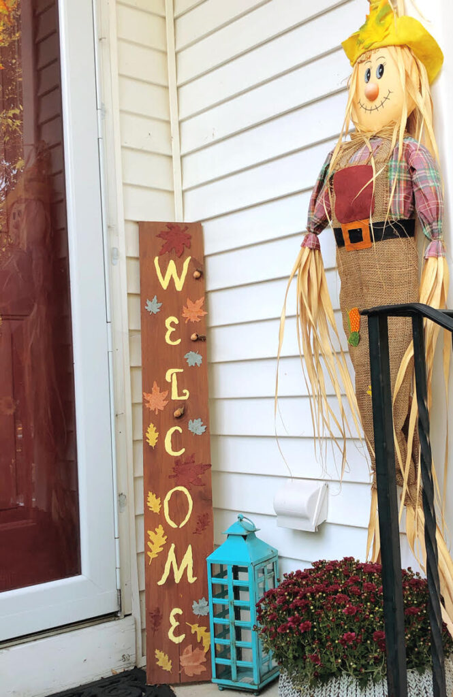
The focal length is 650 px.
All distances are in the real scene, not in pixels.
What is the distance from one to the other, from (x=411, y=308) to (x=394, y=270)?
1.81ft

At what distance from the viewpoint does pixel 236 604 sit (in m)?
1.90

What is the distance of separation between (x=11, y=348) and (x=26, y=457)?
33 cm

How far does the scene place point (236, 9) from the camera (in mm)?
2178

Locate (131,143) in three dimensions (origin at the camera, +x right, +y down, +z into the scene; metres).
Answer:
(-0.33, -0.71, 2.26)

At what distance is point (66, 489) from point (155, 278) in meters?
0.74

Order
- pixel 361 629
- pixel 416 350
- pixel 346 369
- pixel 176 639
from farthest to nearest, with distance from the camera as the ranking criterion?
pixel 176 639
pixel 346 369
pixel 361 629
pixel 416 350

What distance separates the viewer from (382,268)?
5.16ft

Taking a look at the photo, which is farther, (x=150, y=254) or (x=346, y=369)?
(x=150, y=254)

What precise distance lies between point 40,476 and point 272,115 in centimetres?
133

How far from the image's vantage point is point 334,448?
188cm

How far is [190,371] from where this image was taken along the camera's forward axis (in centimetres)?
218

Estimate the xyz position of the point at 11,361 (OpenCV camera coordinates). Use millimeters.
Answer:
(-647, 40, 1966)

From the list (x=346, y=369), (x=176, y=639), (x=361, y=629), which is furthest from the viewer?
(x=176, y=639)

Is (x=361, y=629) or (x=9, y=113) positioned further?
(x=9, y=113)

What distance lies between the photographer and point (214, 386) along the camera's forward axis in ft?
7.53

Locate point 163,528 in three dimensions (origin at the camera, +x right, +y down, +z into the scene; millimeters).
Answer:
(-198, 569, 2064)

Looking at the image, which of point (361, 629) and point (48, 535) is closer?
point (361, 629)

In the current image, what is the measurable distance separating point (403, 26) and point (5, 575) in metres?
1.81

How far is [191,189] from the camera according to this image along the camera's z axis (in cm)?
238

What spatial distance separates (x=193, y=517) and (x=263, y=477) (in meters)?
0.26

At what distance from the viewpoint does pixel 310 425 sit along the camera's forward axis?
1947mm

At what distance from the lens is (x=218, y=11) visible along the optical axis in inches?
88.4
